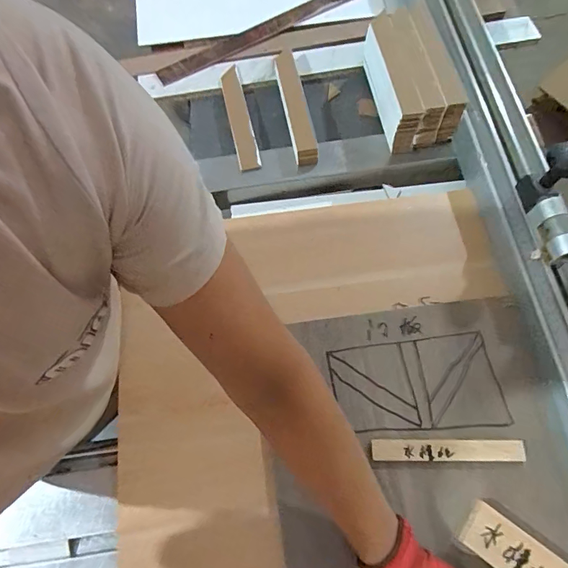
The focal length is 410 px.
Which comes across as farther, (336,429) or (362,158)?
(362,158)

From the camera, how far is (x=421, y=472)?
497 millimetres

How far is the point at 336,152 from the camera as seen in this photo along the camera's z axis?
682mm

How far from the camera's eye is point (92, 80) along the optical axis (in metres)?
0.201

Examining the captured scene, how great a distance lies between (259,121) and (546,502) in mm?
709

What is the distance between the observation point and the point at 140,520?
0.488 meters

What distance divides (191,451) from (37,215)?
0.410 m

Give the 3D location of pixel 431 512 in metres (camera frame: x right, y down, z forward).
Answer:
(0.176, 0.272, 0.490)

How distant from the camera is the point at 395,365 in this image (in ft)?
1.765

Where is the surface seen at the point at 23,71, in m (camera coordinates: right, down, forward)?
(-0.111, -0.090, 0.175)

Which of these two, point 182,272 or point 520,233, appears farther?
point 520,233

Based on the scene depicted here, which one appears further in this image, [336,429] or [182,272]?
[336,429]

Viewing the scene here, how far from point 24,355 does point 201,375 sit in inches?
12.58

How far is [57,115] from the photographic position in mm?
186

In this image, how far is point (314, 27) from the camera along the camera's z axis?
2.641 feet

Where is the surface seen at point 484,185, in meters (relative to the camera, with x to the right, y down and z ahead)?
(0.305, -0.150, 0.626)

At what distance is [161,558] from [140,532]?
39 mm

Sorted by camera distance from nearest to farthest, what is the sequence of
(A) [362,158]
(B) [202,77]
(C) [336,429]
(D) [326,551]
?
(C) [336,429] → (D) [326,551] → (A) [362,158] → (B) [202,77]

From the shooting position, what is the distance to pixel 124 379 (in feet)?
1.781

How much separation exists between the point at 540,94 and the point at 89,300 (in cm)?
214.0

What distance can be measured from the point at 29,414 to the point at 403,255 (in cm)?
49.3

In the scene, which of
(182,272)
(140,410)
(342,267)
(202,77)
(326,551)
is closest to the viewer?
(182,272)

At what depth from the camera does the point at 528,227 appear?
0.559 metres
